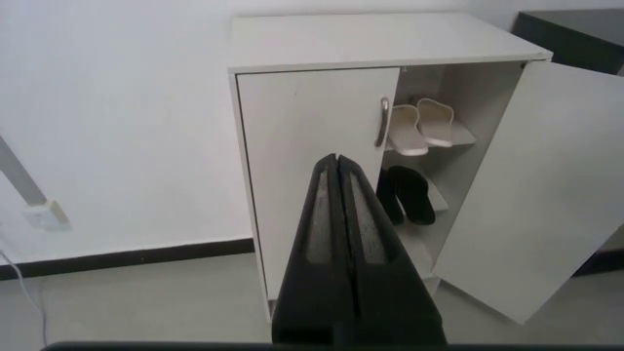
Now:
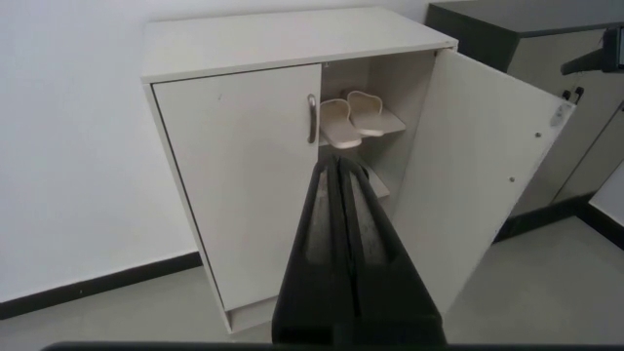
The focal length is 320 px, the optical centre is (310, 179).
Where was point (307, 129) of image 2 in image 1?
[376, 132]
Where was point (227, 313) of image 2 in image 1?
[269, 302]
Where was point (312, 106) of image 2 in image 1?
[384, 110]
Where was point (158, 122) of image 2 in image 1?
[237, 111]
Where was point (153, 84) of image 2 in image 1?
[238, 75]
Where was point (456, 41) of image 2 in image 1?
[551, 53]
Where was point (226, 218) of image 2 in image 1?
[284, 211]
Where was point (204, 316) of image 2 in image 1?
[247, 301]
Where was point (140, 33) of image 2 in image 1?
[227, 27]
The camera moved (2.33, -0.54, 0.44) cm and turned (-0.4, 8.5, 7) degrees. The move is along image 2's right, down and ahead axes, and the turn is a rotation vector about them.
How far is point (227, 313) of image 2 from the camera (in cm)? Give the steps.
Match in image 1: (269, 302)
Lens distortion: small
Corrected for the turn = (269, 302) rotated by (0.4, -8.5, -7) degrees = (236, 310)
Shift in x = 236 - 227 = 9 px, too small to triangulate
Depth by eye ≈ 83.2 cm
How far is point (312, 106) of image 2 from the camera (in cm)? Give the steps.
Match in image 1: (384, 110)
Lens distortion: small
Corrected for the turn = (384, 110) rotated by (0.4, -8.5, -7) degrees = (327, 104)
Shift in x = 327 - 312 = 15 px
Pixels from centre = 327 - 310 = 17 px
Depth = (focal length · move right - pixels from centre · move ahead) / shift = (320 · 2.33 - 17 · 0.44) / 15 = (745.6 - 7.48) / 15 = 738.12 / 15 = 49.2 cm
